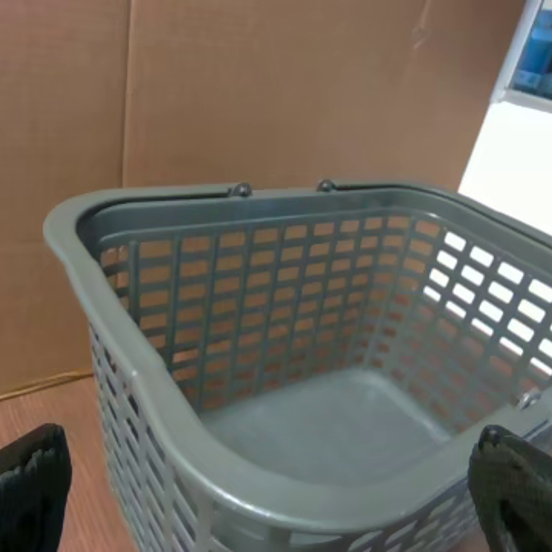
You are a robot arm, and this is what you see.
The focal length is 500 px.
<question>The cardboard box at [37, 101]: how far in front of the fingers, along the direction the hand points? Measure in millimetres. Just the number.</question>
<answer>361</answer>
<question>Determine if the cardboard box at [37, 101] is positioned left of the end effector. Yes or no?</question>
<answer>yes</answer>
